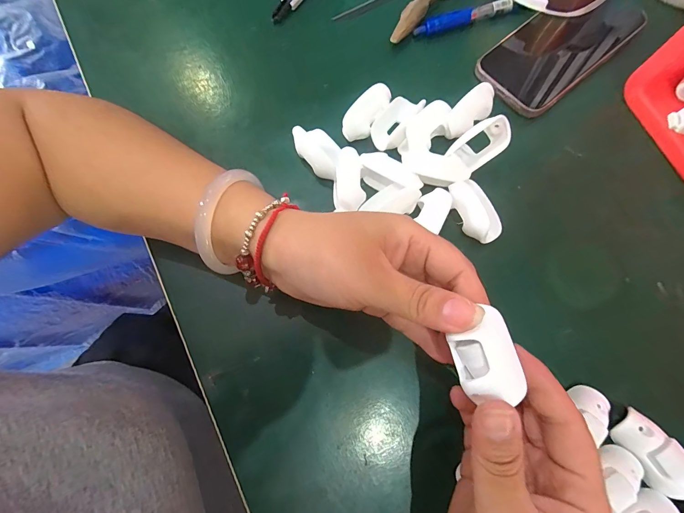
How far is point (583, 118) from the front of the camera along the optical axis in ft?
0.943

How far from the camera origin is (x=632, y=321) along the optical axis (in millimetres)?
245

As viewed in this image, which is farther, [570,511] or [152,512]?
[152,512]

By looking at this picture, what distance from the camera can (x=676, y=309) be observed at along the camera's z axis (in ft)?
0.807

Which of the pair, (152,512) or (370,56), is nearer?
(152,512)

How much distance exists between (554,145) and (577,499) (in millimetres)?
252

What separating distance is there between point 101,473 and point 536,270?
1.001ft

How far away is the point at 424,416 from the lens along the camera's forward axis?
232mm

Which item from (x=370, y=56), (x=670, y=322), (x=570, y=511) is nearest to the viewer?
(x=570, y=511)

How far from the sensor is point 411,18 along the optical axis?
0.303 m

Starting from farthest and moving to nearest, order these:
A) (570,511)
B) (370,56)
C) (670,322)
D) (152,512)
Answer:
(370,56), (670,322), (152,512), (570,511)

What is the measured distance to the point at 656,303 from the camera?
0.814ft

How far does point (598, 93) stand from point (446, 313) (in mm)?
277

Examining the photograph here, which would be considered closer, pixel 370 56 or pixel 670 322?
pixel 670 322

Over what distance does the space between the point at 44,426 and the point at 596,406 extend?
0.307m

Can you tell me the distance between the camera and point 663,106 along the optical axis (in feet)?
0.894

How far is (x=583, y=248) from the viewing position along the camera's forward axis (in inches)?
10.35

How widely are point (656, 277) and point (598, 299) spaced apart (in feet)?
0.157

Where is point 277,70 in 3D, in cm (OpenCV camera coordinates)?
(-6.0, -17.2, 31.1)

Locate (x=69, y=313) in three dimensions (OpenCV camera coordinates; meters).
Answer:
(-0.402, 0.085, 0.498)

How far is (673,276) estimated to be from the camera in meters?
0.252

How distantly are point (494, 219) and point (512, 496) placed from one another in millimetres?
178

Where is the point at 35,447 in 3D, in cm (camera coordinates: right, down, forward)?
(-14.1, 8.8, 15.5)
